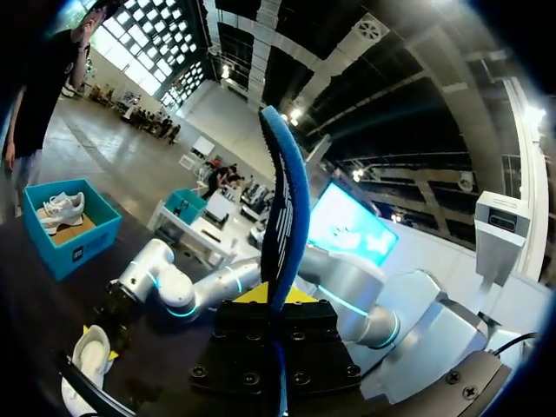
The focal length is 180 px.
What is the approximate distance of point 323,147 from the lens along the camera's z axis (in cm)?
700.8

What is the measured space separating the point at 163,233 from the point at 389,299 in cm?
168.0

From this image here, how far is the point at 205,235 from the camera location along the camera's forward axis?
145.3cm

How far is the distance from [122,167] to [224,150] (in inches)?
195.28

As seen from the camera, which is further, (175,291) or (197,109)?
(197,109)

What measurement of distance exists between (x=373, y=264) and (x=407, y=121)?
547.2 centimetres

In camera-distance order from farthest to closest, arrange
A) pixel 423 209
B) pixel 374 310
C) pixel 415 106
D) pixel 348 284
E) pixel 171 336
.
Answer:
pixel 423 209
pixel 415 106
pixel 171 336
pixel 374 310
pixel 348 284

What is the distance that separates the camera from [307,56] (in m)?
3.796

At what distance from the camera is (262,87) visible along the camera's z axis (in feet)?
20.710

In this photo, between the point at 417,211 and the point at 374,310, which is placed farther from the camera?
the point at 417,211

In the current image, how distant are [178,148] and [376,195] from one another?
887.8 centimetres

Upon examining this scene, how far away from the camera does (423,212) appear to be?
5875 mm

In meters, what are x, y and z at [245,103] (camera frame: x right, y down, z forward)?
(-1.463, -5.114, 7.477)

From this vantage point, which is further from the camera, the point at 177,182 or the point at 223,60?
the point at 223,60

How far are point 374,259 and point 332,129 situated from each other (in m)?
5.941

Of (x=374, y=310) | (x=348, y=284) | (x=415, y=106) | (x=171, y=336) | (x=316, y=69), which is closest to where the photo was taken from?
(x=348, y=284)

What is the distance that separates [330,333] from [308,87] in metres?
6.534

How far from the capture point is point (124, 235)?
25.11 inches

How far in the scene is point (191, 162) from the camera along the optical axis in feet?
20.784

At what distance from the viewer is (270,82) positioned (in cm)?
585.4

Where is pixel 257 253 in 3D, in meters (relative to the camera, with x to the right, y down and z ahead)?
(-0.410, 0.876, 3.901)

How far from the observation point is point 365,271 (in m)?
0.283

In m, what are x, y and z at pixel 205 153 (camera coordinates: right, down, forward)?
(-2.933, -2.449, 6.921)
